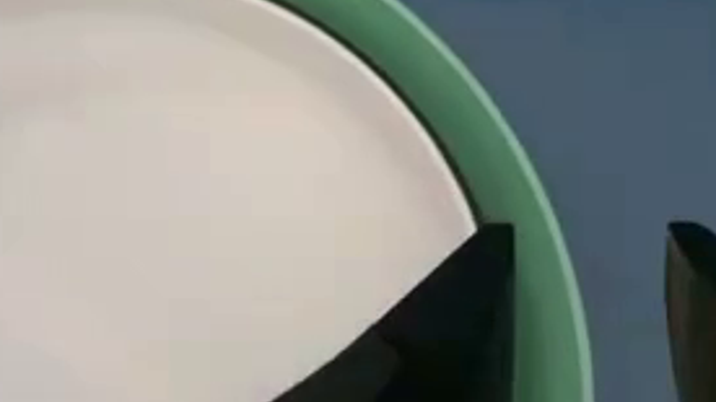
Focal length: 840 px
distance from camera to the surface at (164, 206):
235 mm
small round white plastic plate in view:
1
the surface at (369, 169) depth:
228 mm
